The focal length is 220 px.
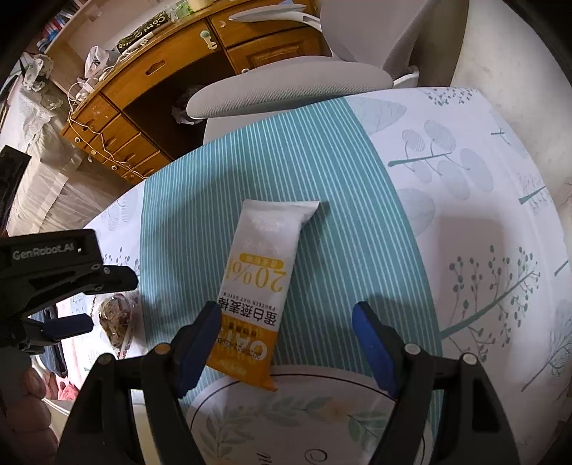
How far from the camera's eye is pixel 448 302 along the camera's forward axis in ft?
0.367

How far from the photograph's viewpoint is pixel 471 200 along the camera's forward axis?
0.402ft

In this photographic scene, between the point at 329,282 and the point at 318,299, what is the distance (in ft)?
0.043

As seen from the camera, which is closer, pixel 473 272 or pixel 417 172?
pixel 473 272

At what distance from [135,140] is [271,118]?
967 mm

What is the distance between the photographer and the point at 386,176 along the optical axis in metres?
0.143

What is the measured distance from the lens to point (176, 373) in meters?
0.064

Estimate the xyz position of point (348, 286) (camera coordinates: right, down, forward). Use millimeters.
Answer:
(38, 25, 131)

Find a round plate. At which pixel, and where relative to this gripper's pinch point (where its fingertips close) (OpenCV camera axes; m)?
[322, 415], offset (0.022, 0.075, -0.017)

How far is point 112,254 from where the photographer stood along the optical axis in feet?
0.632

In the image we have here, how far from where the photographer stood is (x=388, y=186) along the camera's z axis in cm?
14.1

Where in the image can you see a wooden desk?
(150, 72)

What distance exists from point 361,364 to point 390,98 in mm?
230

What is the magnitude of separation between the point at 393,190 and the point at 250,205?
10.1cm

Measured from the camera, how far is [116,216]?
0.207 meters

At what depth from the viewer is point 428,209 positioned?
130 mm

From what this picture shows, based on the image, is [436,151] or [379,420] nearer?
[379,420]

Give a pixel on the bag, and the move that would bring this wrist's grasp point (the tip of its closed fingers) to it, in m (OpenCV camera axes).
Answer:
(116,318), offset (-0.144, 0.024, 0.005)

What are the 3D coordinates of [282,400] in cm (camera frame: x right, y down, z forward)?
(-0.3, 10.2, 12.0)

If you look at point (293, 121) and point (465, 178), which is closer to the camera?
point (465, 178)
